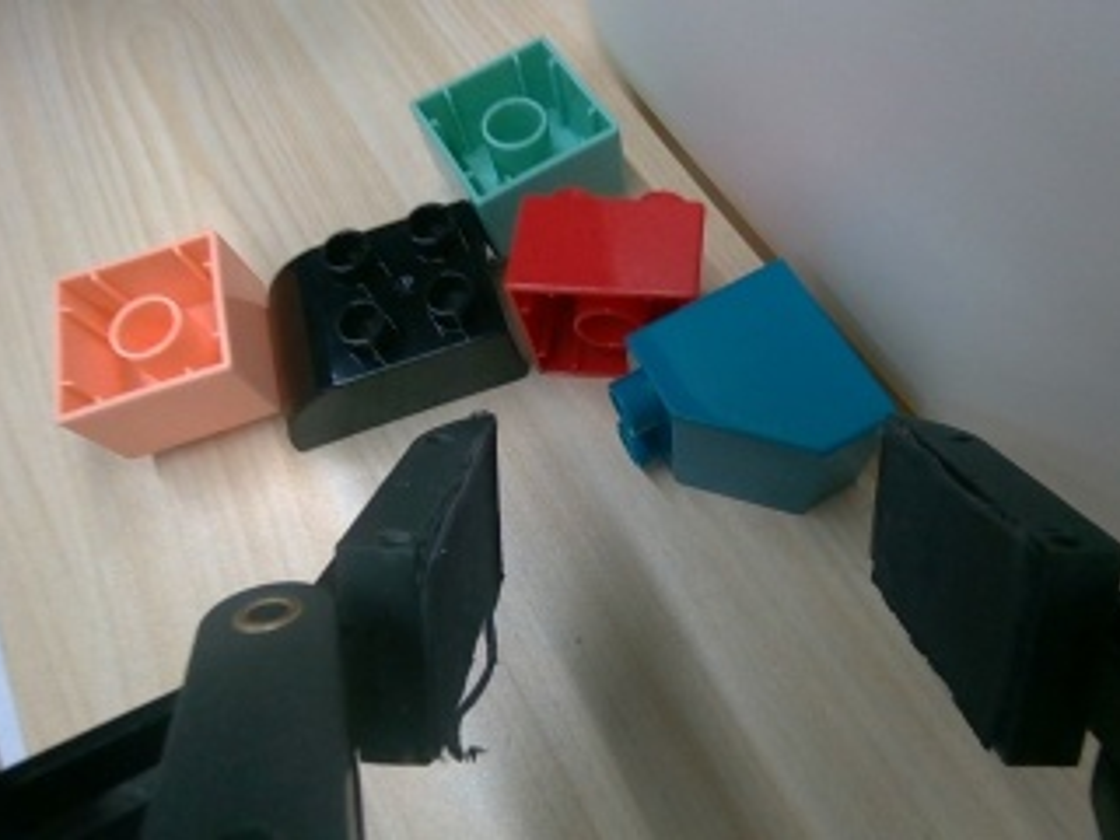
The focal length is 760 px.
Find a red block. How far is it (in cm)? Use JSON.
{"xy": [600, 278], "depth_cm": 12.2}
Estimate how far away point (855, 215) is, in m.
0.12
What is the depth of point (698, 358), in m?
0.12
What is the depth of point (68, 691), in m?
0.14
